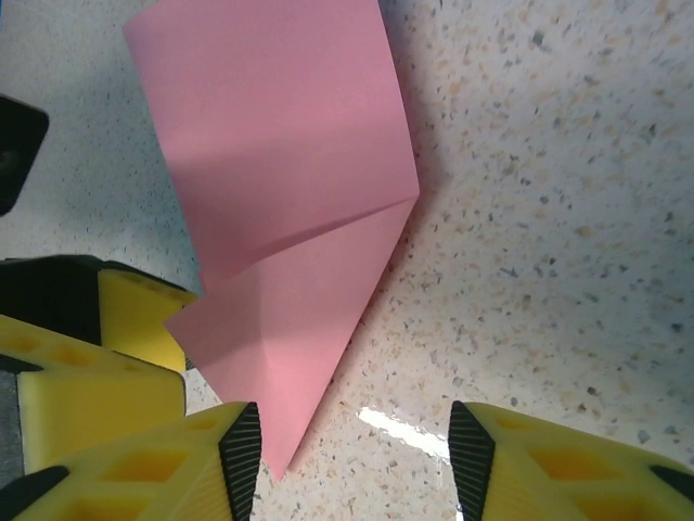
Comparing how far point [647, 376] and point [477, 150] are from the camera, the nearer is point [647, 376].
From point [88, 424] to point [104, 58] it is 331 mm.
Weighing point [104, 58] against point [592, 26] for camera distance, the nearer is point [592, 26].
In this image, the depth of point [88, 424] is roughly 103 mm.
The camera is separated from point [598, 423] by 110 mm.
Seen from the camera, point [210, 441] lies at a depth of 70 mm.
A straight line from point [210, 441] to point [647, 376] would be 102 mm long.
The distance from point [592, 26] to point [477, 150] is 43 mm.
